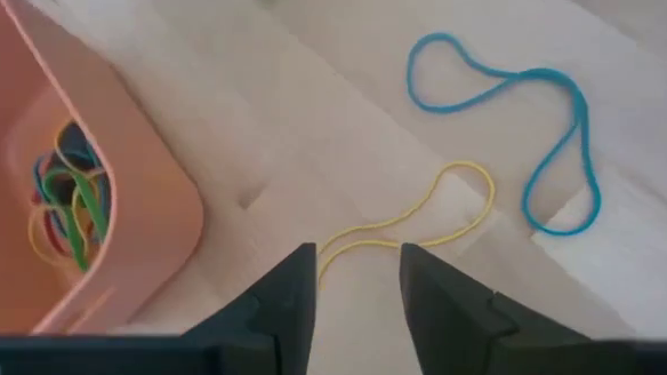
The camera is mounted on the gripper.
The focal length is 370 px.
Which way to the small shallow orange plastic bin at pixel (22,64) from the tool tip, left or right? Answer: left
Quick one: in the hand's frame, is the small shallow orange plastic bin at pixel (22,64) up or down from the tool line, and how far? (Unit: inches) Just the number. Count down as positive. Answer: -2
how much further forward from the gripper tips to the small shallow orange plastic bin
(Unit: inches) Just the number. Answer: 7
